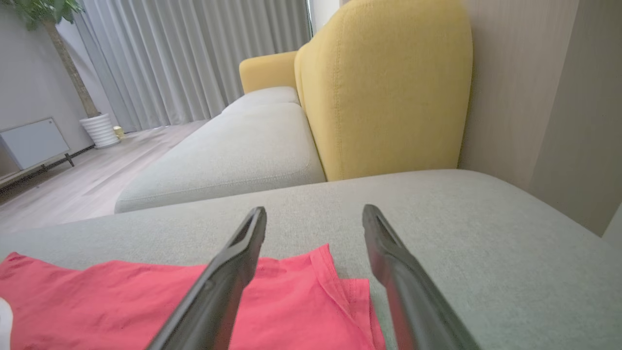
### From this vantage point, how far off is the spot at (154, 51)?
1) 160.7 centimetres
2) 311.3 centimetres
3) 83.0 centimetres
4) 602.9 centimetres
2)

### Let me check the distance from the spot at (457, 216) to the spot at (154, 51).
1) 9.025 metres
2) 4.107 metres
2)

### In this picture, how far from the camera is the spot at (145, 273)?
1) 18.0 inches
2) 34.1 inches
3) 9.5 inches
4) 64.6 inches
3)

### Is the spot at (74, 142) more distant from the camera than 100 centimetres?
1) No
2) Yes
2)

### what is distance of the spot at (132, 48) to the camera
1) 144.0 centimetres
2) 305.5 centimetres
2)

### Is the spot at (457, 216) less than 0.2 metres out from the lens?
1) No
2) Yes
1)

